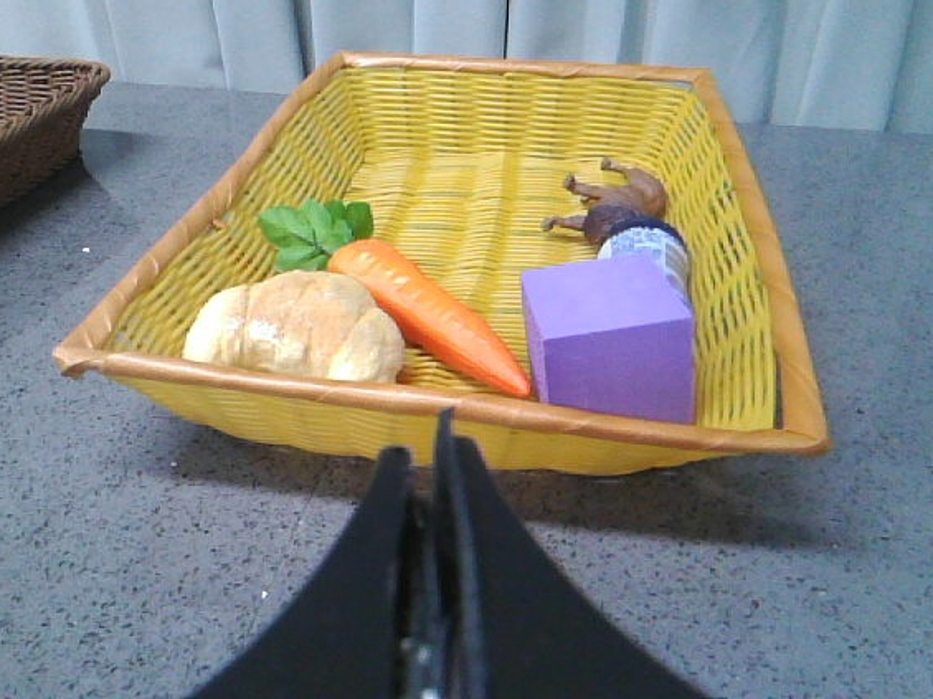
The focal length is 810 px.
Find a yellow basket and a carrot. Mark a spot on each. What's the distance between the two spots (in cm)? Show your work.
Yellow basket: at (458, 146), depth ≈ 63.3 cm
Carrot: at (317, 235), depth ≈ 45.5 cm
Offset across the image ≈ 11.9 cm
Depth offset = 63.3 − 45.5 = 17.8 cm
Straight-line distance = √(offset across the image² + depth offset²) = √(11.9² + 17.8²) = 21.4 cm
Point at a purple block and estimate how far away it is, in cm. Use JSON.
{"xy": [608, 326], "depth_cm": 32.6}
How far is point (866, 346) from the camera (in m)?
0.440
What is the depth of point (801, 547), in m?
0.324
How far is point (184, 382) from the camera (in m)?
0.311
